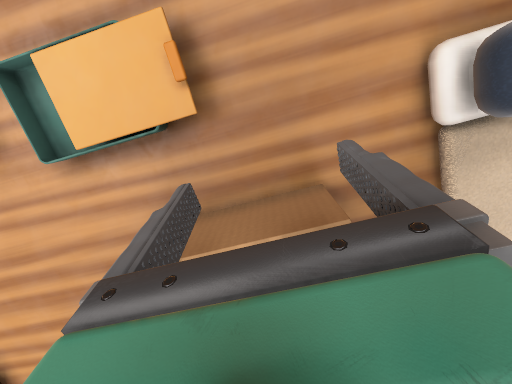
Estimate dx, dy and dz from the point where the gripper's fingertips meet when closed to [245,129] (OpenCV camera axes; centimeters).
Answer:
(-2.1, -7.7, 16.0)

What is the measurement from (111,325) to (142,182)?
343 mm

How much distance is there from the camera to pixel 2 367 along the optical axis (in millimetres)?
508

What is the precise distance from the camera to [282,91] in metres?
0.329

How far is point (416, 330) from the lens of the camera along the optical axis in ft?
0.138

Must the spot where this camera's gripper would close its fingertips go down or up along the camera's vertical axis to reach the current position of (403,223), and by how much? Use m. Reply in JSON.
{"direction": "down", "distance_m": 0.019}

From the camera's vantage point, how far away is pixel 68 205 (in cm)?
39.1

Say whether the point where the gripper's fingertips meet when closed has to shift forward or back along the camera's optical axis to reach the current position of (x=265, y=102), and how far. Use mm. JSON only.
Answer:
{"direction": "forward", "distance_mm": 148}

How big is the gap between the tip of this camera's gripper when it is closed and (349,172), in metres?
0.060

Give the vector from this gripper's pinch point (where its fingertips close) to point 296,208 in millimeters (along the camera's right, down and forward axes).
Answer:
(43, 31, 117)

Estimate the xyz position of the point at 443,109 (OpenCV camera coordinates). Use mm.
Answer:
(228, -101, 298)

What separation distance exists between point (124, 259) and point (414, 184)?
13.0 cm

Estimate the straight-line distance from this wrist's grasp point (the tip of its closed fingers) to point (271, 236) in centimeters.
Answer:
8.9

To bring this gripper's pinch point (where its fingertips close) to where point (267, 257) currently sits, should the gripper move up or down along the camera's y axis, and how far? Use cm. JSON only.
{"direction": "down", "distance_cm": 3.0}

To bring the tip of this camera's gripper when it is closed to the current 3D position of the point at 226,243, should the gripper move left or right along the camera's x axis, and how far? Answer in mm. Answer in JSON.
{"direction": "left", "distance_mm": 39}

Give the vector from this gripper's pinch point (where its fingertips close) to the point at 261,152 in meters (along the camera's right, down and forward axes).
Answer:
(0.001, -0.046, 0.169)

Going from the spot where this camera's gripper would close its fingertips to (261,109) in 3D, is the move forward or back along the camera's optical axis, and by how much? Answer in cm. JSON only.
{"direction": "forward", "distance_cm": 15.1}

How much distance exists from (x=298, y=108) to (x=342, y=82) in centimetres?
6.5

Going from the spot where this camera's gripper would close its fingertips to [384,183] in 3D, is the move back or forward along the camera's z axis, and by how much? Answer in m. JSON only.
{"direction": "back", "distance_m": 0.077}

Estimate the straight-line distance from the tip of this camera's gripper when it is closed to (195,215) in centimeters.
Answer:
5.9
